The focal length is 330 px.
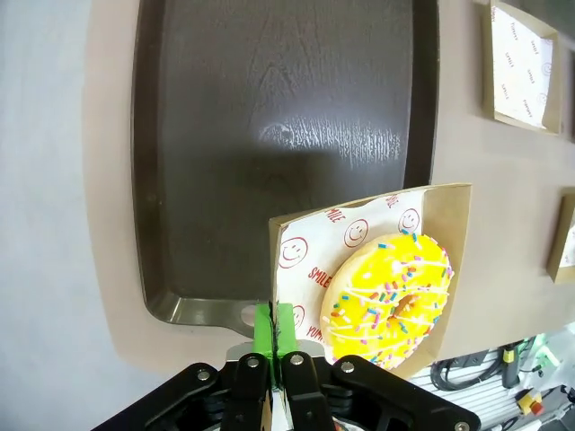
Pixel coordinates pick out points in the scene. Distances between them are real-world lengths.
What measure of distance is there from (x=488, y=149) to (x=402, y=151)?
0.405 ft

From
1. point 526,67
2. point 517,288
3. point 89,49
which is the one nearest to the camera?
point 89,49

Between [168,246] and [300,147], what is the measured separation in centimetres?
16.9

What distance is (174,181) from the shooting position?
1.011 feet

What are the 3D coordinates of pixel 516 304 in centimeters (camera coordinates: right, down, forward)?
(37.0, 13.1, 41.0)

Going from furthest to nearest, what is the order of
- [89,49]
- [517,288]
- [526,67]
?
[517,288]
[526,67]
[89,49]

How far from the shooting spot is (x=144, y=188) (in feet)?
0.972

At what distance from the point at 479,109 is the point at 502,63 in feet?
0.245

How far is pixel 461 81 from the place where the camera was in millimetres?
306

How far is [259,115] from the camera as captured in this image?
11.74 inches

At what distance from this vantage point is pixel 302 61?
28.7 centimetres

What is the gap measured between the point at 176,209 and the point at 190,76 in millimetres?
132

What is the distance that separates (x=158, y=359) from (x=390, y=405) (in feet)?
1.187

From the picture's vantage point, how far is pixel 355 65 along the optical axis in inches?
11.48

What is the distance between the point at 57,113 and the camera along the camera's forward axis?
321 mm

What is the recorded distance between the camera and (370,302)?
0.576ft

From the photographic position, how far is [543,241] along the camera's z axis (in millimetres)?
382

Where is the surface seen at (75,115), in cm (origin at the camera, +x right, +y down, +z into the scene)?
(-24.5, -12.6, 31.7)

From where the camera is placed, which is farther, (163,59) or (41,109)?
(41,109)

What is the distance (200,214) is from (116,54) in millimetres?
188

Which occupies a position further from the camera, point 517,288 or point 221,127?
point 517,288

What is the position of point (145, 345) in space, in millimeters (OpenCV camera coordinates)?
(-170, 153, 361)
